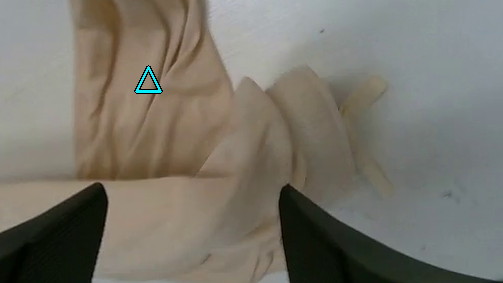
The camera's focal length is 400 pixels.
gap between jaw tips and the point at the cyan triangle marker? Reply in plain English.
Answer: Around 0.269 meters to the point at the cyan triangle marker.
